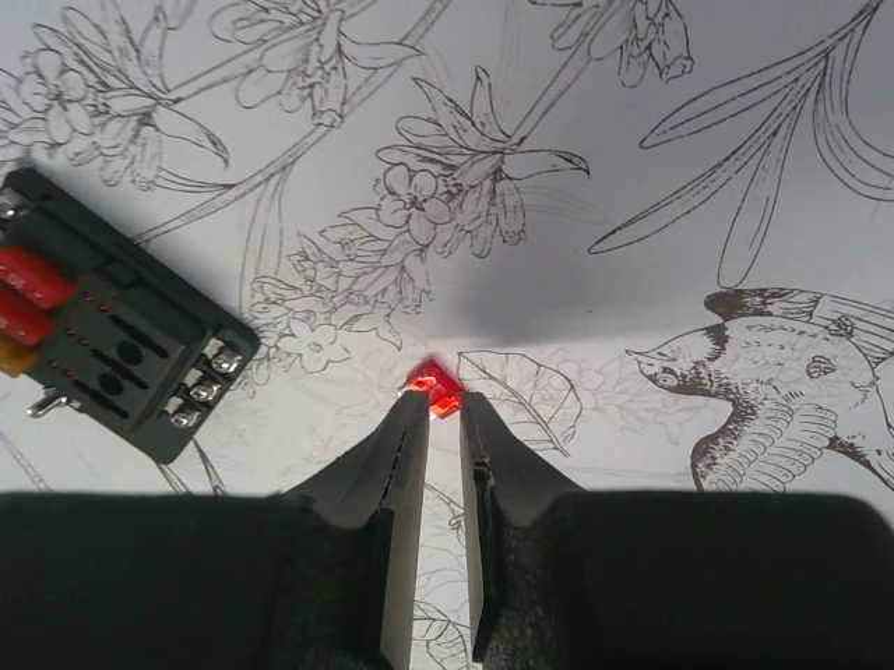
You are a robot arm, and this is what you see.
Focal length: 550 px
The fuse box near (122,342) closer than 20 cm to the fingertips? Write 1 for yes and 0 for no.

1

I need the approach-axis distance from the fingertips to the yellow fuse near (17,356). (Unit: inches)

The yellow fuse near (17,356) is 0.6 in ahead.

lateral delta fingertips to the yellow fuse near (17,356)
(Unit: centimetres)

It comes to 12.1 cm to the left.

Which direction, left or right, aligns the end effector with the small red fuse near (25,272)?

Easy: left.

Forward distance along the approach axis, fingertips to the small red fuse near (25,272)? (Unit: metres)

0.023 m or so.

